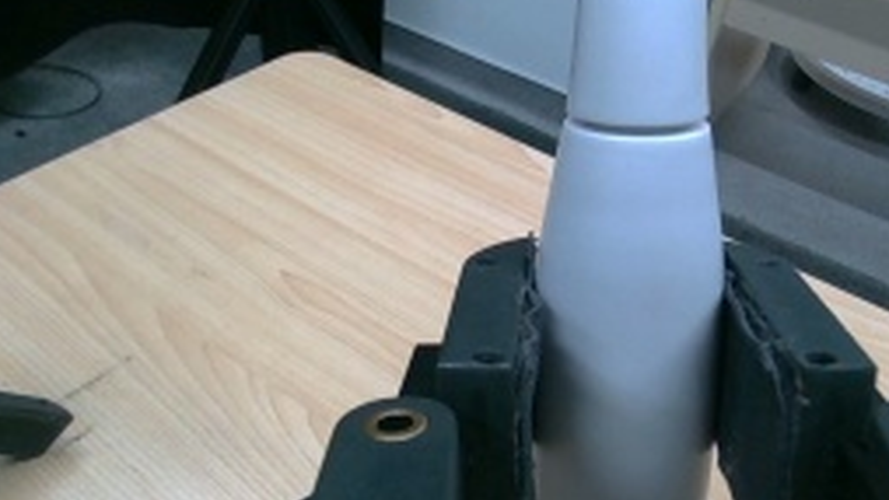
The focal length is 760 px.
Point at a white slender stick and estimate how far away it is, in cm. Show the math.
Pixel: (631, 236)
Edge pixels: (540, 253), (719, 257)
Span in pixels = sqrt((719 - 540)^2 + (257 - 253)^2) = 179 px
Actual span: about 2.1 cm
Distance = focal length * actual span / span in pixels = 760 * 2.1 / 179 = 8.9 cm
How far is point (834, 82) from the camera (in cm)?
166.7
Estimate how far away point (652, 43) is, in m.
0.08
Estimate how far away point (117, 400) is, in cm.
31.6
